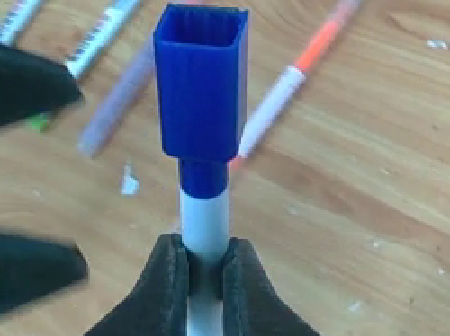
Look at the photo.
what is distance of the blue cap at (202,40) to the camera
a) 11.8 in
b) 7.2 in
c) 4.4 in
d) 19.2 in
c
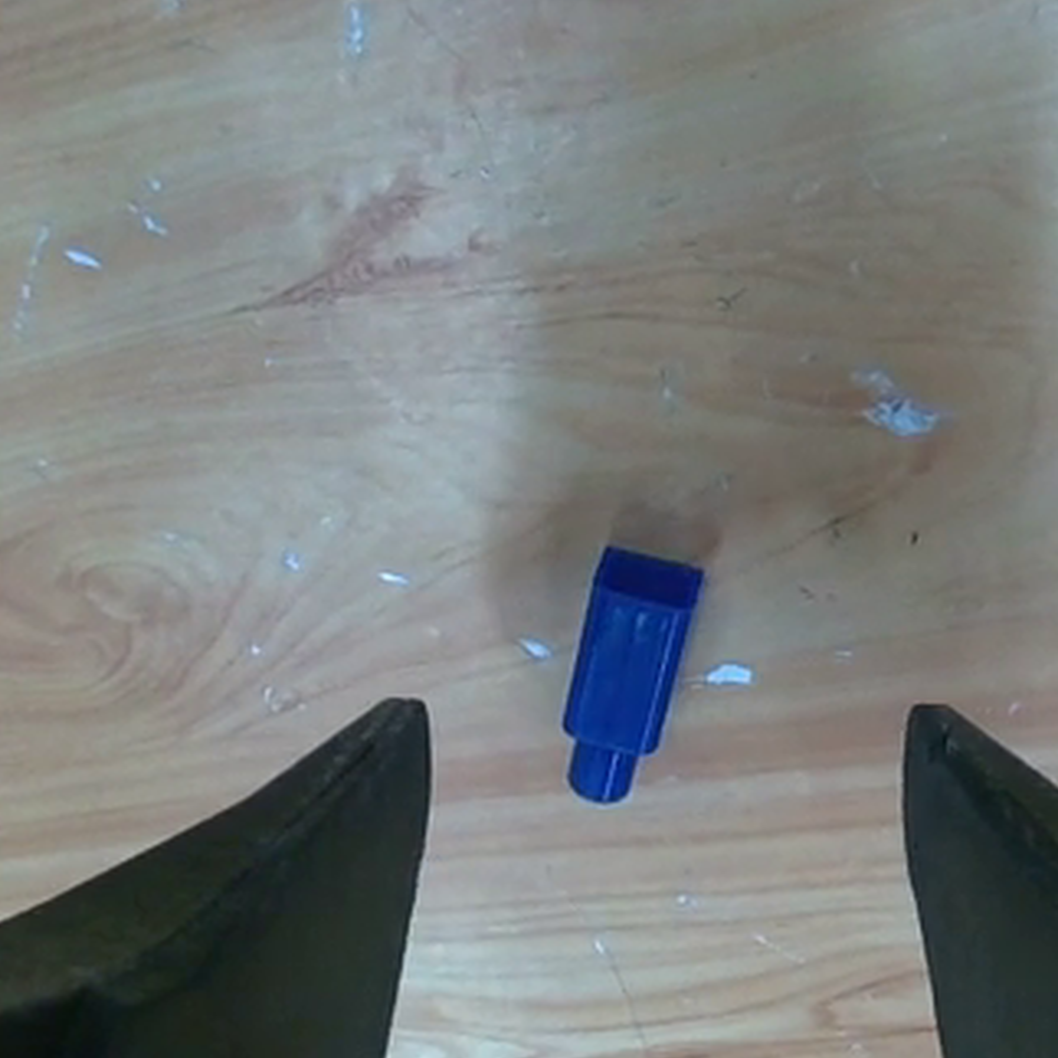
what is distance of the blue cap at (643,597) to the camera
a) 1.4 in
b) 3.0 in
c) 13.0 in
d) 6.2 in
d
